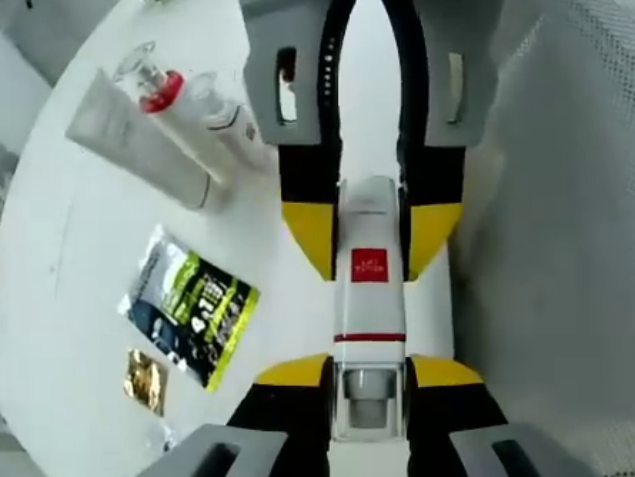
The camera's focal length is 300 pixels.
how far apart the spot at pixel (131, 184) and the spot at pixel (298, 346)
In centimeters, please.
31.8 cm
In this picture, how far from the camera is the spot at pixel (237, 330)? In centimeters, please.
27.0 cm
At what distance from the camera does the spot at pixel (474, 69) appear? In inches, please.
3.1 in
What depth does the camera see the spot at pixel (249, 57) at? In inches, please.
3.4 in
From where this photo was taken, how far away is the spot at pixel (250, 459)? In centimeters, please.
5.1 cm
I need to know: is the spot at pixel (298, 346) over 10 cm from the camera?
yes
